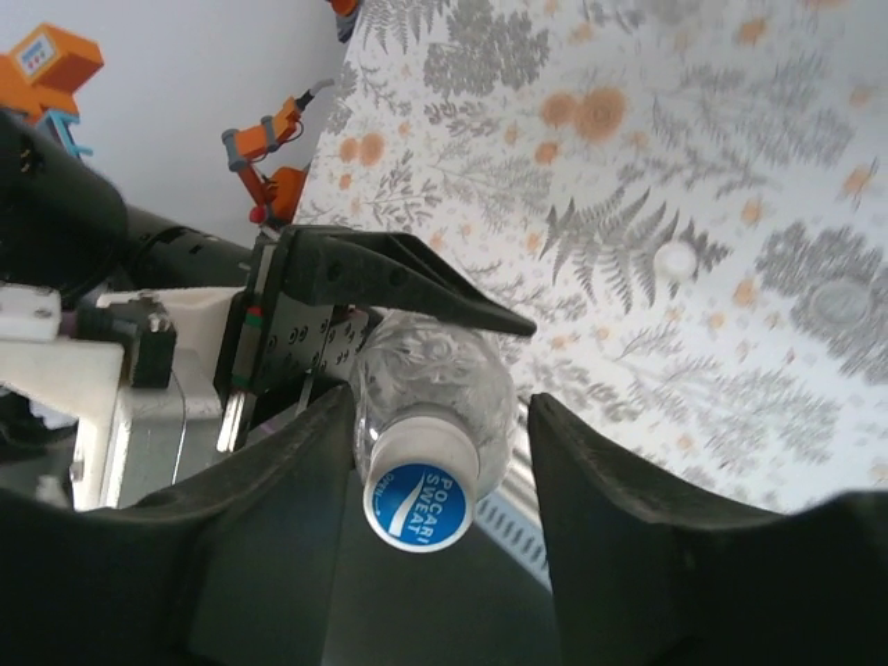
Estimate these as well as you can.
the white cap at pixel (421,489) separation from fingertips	1.0 in
